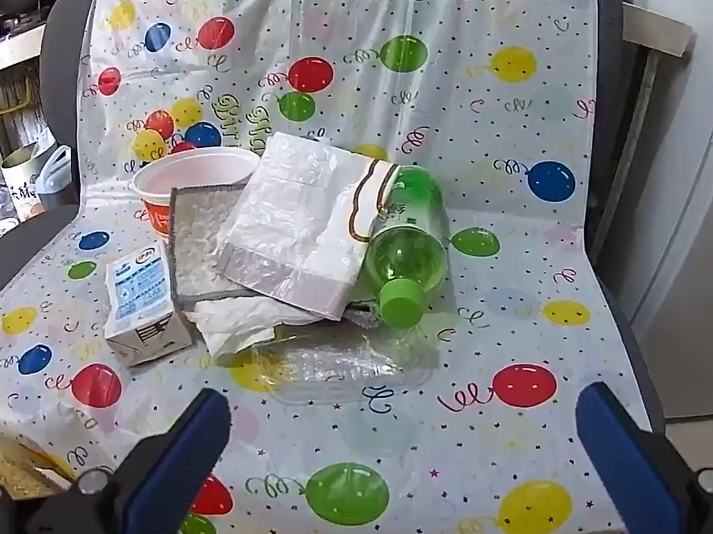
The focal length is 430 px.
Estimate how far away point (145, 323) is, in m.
0.279
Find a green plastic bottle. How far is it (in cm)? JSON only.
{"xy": [408, 249], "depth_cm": 32.6}
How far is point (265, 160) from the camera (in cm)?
34.6
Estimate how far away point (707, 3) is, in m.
0.382
